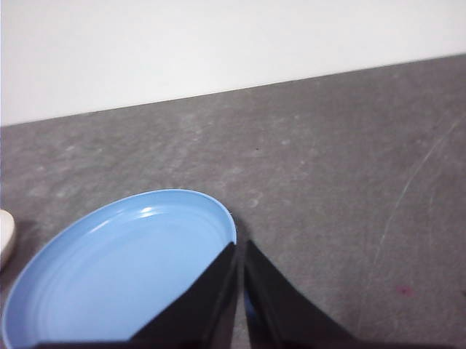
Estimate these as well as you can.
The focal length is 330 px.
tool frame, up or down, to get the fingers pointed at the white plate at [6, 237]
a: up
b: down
b
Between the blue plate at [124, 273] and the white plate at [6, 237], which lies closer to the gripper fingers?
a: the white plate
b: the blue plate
b
